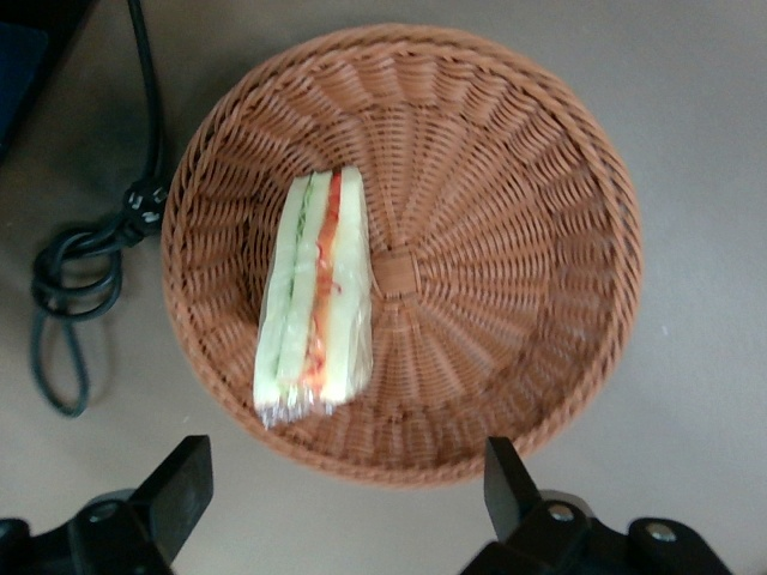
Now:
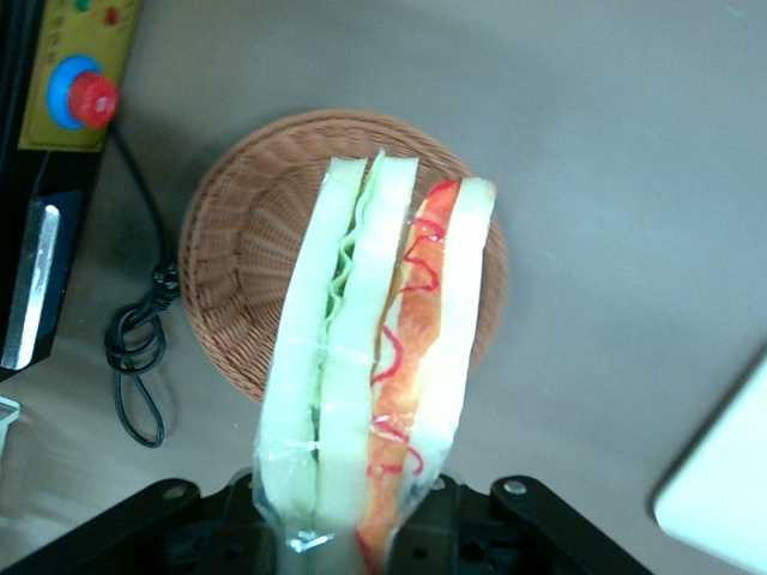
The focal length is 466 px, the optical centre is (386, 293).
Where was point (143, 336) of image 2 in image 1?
[92, 270]
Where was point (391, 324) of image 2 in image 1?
moved
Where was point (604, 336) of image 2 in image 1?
[691, 444]
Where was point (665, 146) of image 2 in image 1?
out of view
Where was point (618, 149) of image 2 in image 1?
out of view
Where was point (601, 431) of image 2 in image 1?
hidden
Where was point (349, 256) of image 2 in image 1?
moved
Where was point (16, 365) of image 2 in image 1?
out of view
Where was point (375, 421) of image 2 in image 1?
moved
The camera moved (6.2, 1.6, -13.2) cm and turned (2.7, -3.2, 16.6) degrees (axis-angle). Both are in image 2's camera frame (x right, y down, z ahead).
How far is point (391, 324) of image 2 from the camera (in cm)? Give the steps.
In image 1: it moved, so can't triangulate
Estimated depth ≈ 11.8 cm
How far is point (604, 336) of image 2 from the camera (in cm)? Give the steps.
In image 1: (691, 444)
Lens distortion: small
With the camera's turn undone = (691, 444) rotated by (-2.7, 3.2, -16.6) degrees = (769, 372)
Disparity in x = 769 − 604 = 165 px
Pixels from centre = 769 − 386 = 383 px
Depth = (focal length × move right − pixels from centre × move ahead) / disparity = (466 × 6.2 − 383 × (-13.2)) / 165 = (2889.2 − (-5055.6)) / 165 = 7944.8 / 165 = 48.2 cm
